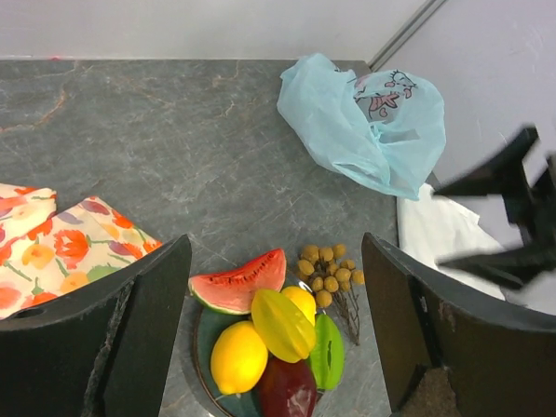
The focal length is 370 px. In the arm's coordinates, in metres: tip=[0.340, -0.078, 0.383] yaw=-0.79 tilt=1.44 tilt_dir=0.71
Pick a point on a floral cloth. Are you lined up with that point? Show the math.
Floral cloth: pixel (36, 255)
Where the gripper would land if lowered vertically: (141, 357)
Error right in the picture ~ -0.134 m
Error up in the picture ~ 0.092 m
Picture right, in the arm's axes = (cos(yaw), sin(yaw)) = (cos(-0.79), sin(-0.79)) = (0.704, -0.710)
Picture up, in the arm's axes = (-sin(yaw), cos(yaw)) = (0.710, 0.704)
Move = error right * picture right + error up * picture up = -0.134 * (0.704, -0.710) + 0.092 * (0.710, 0.704) = (-0.029, 0.160) m
Target = tip + move = (0.340, -0.078) + (-0.029, 0.160) = (0.311, 0.082) m
Distance to move = sqrt((-0.029)**2 + 0.160**2) = 0.163 m
Lined up (within 0.02 m)? 0.163 >= 0.02, so no
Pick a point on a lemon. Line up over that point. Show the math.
Lemon: pixel (239, 353)
Where the gripper would land if lowered vertically: (141, 357)
Error right in the picture ~ 0.103 m
Error up in the picture ~ 0.003 m
Picture right, in the arm's axes = (cos(yaw), sin(yaw)) = (cos(-0.79), sin(-0.79)) = (0.704, -0.710)
Picture up, in the arm's axes = (-sin(yaw), cos(yaw)) = (0.710, 0.704)
Move = error right * picture right + error up * picture up = 0.103 * (0.704, -0.710) + 0.003 * (0.710, 0.704) = (0.075, -0.071) m
Target = tip + move = (0.340, -0.078) + (0.075, -0.071) = (0.415, -0.149) m
Distance to move = sqrt(0.075**2 + (-0.071)**2) = 0.103 m
Lined up before moving (within 0.02 m)? 0.103 >= 0.02, so no
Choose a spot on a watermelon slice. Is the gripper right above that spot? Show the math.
Watermelon slice: pixel (227, 292)
Where the gripper would land if lowered vertically: (141, 357)
Error right in the picture ~ 0.086 m
Error up in the picture ~ 0.075 m
Picture right, in the arm's axes = (cos(yaw), sin(yaw)) = (cos(-0.79), sin(-0.79)) = (0.704, -0.710)
Picture up, in the arm's axes = (-sin(yaw), cos(yaw)) = (0.710, 0.704)
Move = error right * picture right + error up * picture up = 0.086 * (0.704, -0.710) + 0.075 * (0.710, 0.704) = (0.114, -0.008) m
Target = tip + move = (0.340, -0.078) + (0.114, -0.008) = (0.454, -0.086) m
Distance to move = sqrt(0.114**2 + (-0.008)**2) = 0.114 m
Lined up (within 0.02 m)? 0.114 >= 0.02, so no
